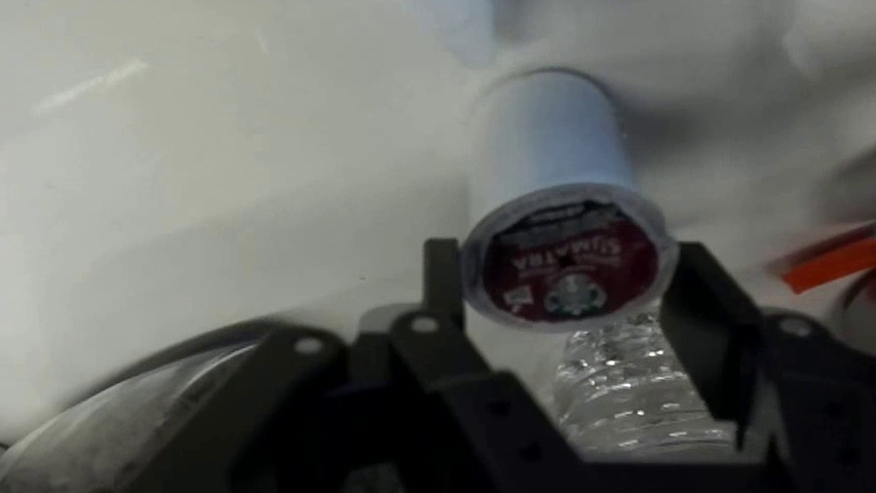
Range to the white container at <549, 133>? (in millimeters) about 165 millimeters
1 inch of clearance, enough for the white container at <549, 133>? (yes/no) no
